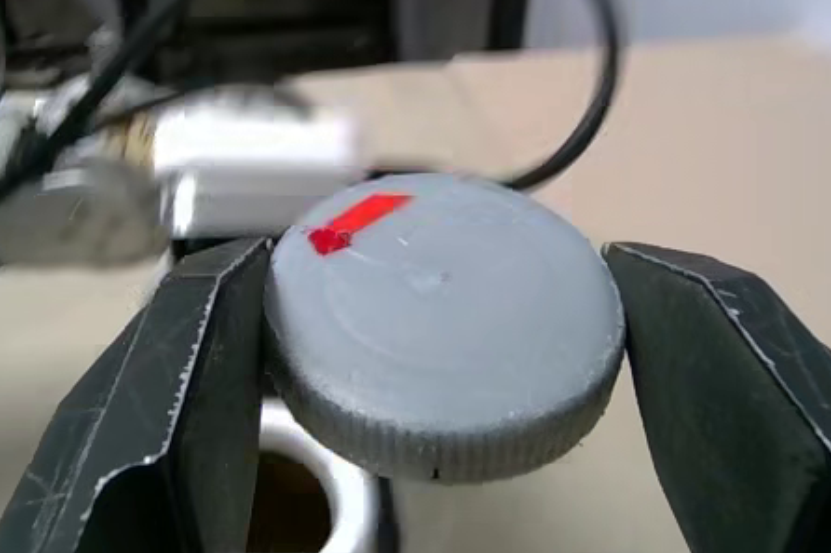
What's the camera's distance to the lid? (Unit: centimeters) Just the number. 9.2
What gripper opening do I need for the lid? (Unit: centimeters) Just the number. 4.5
